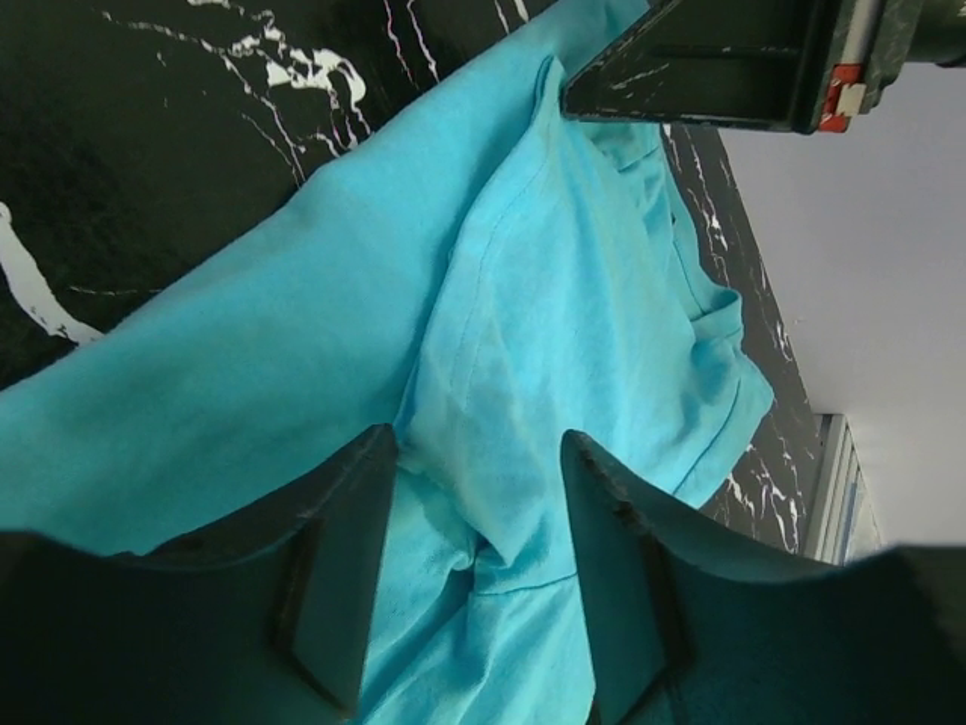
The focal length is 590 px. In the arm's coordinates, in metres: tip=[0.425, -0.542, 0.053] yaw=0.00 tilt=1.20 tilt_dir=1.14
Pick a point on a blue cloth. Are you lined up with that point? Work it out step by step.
Blue cloth: pixel (485, 283)
Where the gripper would land if it went straight down: (435, 444)
Error right in the image ≈ 0.025 m
Error up in the image ≈ 0.052 m
Image right, in the arm's axes = (cos(yaw), sin(yaw)) = (cos(0.00), sin(0.00)) = (1.000, 0.000)
Image up, in the arm's axes = (-sin(yaw), cos(yaw)) = (0.000, 1.000)
Move = error right * image right + error up * image up = 0.025 * (1.000, 0.000) + 0.052 * (0.000, 1.000) = (0.025, 0.052) m
Goal = tip + move = (0.425, -0.542) + (0.025, 0.052) = (0.450, -0.490) m
Length of the move = sqrt(0.025^2 + 0.052^2) = 0.058 m
Lined up (within 0.02 m)? 0.058 >= 0.02, so no
